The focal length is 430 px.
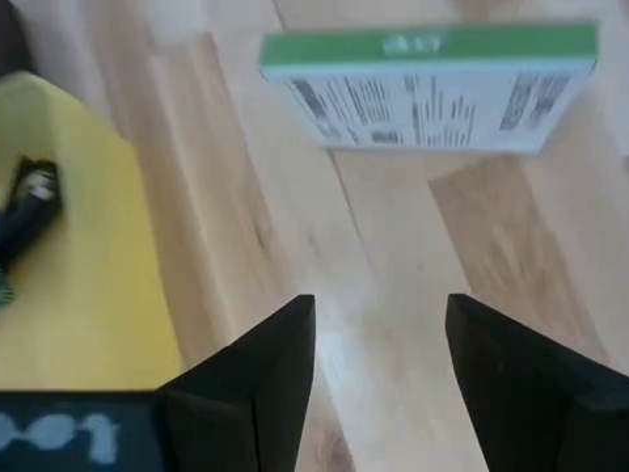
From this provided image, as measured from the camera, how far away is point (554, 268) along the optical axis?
7.77 inches

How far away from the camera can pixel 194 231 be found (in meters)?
0.26

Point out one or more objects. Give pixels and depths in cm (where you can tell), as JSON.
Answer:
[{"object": "dark cable", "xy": [21, 203]}, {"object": "box", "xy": [429, 85], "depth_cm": 15.4}]

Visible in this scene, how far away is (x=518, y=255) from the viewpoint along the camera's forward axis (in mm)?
203

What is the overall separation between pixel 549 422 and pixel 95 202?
269 millimetres

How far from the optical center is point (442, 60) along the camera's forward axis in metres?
0.14

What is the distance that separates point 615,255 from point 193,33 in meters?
0.27

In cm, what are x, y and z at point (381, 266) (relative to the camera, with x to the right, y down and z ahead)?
(3.6, 1.6, 22.2)

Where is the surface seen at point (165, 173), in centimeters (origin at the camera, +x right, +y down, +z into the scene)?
(-9.0, -3.8, 26.6)

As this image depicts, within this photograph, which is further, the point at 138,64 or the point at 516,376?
the point at 138,64

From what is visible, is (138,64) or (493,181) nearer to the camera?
(493,181)

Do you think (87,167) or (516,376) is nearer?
(516,376)

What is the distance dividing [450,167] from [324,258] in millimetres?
83

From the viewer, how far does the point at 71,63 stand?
29.8 cm

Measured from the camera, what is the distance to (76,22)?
0.30 metres

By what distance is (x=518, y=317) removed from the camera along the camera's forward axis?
200 mm

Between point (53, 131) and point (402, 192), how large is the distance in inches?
8.52

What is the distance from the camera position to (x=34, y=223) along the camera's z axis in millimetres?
263
